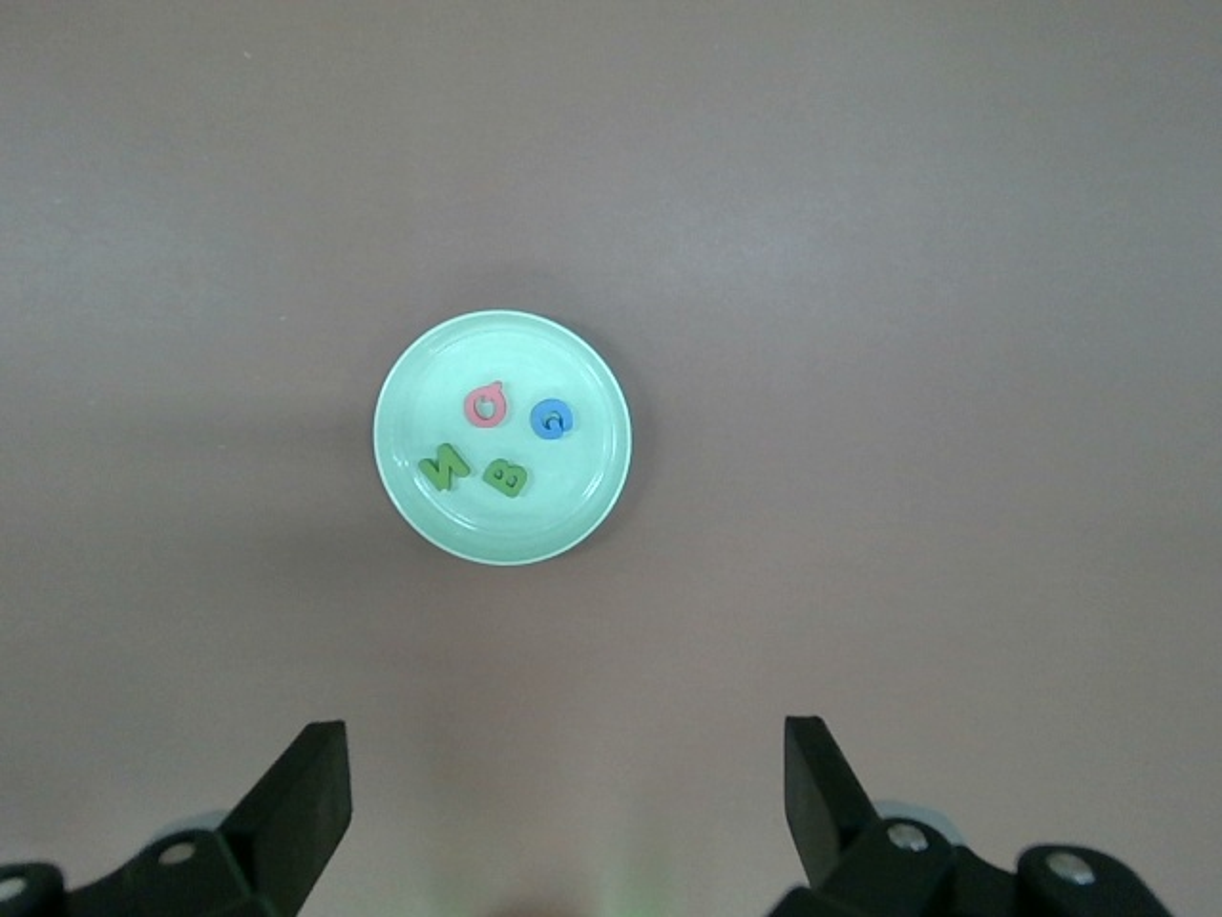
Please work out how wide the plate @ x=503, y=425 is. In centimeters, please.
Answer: 19.7 cm
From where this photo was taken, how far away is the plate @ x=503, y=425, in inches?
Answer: 23.1 in
